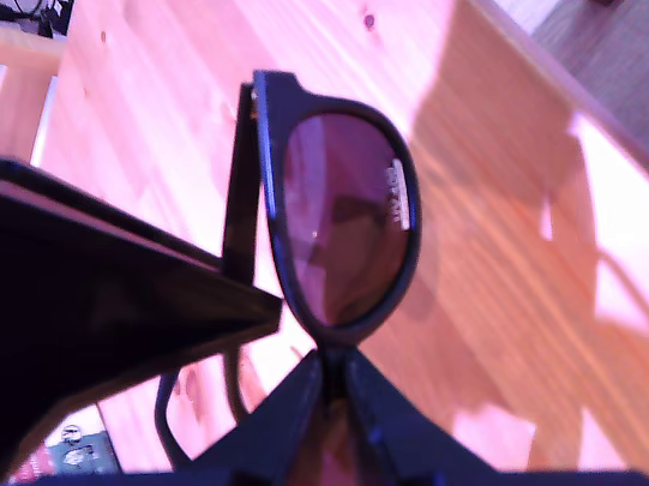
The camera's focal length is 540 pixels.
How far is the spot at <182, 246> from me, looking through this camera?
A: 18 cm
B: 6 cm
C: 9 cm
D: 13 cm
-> A
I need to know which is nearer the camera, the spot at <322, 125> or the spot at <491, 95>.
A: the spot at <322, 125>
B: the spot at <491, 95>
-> A
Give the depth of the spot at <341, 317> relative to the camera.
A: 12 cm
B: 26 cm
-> A
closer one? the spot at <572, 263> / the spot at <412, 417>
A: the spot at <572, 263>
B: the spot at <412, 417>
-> B
